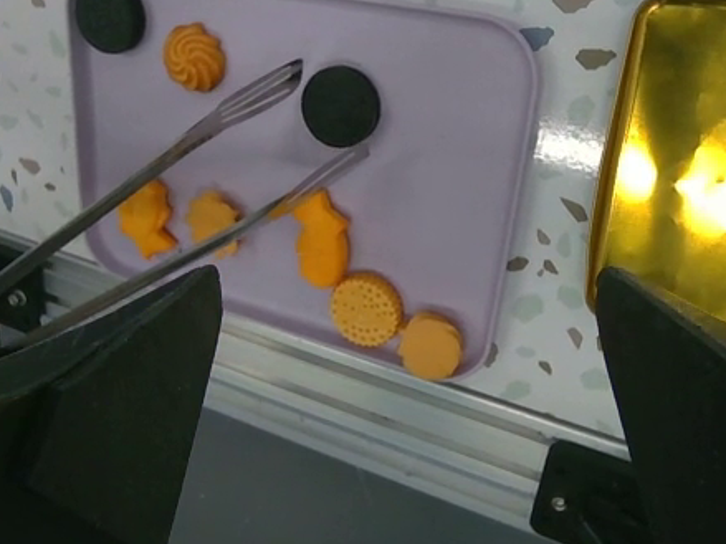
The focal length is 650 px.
**Splitting the image down the middle and listing items per half, on which half's list, left or right, does the orange swirl appear?**
Left.

**From the camera's view, to which side is the gripper displaced from the orange swirl, right or left?**
Right.

